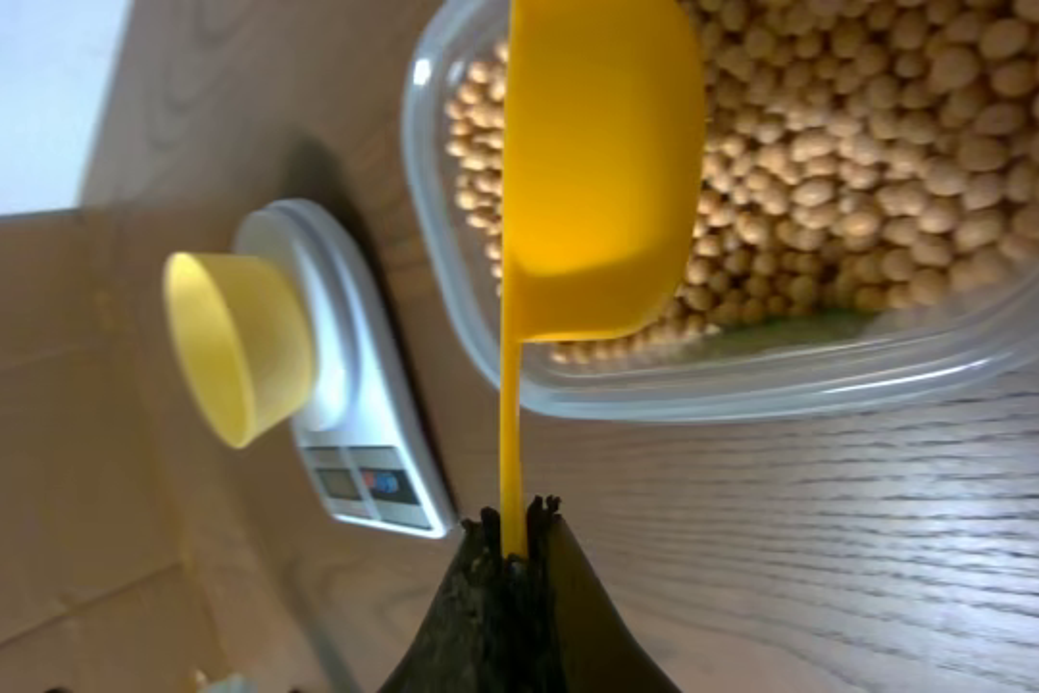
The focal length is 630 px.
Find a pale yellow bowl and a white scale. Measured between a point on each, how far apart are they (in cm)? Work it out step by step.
Pale yellow bowl: pixel (237, 316), depth ≈ 32.4 cm
White scale: pixel (364, 453), depth ≈ 38.8 cm
Gap across the image ≈ 9.8 cm
Depth gap = 38.8 - 32.4 = 6.4 cm
Distance = √(gap across the image² + depth gap²) = √(9.8² + 6.4²) = 11.7 cm
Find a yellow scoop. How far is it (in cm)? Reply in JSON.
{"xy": [612, 179], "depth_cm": 9.0}
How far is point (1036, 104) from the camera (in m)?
0.100
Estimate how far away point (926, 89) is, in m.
0.117
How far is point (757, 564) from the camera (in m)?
0.223
